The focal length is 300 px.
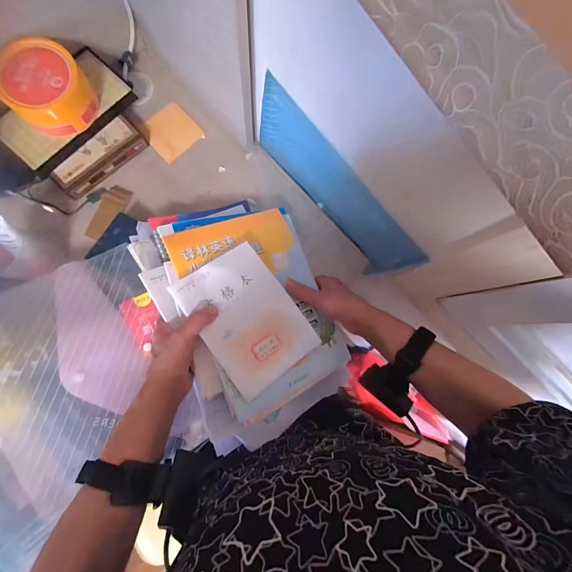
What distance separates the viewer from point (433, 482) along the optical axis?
201 millimetres

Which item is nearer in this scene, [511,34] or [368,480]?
[511,34]

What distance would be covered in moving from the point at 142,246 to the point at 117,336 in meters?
0.136

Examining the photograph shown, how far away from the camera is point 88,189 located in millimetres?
507

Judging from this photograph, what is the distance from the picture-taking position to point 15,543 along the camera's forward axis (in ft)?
1.100

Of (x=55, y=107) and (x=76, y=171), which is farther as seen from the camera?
(x=76, y=171)

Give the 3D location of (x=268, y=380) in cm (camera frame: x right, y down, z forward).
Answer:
(-2.3, 12.1, 39.0)

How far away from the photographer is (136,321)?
456mm

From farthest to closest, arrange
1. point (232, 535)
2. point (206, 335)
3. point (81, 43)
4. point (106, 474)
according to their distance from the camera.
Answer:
1. point (81, 43)
2. point (206, 335)
3. point (106, 474)
4. point (232, 535)

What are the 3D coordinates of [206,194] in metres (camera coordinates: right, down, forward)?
(-0.141, -0.163, 0.539)

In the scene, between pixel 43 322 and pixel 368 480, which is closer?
pixel 368 480

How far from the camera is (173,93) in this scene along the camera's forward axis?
55.5 centimetres

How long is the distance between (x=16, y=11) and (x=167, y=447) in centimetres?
63.6

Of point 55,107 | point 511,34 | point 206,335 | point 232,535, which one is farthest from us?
point 55,107

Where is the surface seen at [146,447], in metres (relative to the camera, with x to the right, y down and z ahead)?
(-0.145, 0.168, 0.316)

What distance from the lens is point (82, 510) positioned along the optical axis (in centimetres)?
27.5

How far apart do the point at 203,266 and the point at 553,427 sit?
1.284 ft

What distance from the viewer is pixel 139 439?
314mm

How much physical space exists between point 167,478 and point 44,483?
0.172 meters

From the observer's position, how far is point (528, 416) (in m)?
0.261

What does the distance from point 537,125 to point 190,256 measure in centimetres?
36.8

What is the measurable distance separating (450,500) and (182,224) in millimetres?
421

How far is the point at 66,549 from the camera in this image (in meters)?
0.258
